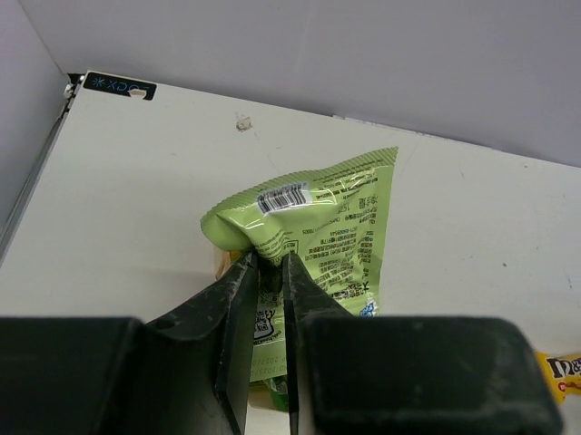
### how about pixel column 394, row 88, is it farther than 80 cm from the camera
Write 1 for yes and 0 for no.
0

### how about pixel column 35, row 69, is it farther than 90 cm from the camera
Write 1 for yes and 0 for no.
0

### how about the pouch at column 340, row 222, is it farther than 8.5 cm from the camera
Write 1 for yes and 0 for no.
1

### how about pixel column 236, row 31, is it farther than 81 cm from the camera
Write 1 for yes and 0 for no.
0

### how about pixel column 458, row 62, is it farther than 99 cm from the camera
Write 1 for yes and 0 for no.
0

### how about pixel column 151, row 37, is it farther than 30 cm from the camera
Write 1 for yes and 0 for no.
1

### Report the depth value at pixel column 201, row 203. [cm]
52.1

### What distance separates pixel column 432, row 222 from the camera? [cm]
56.3

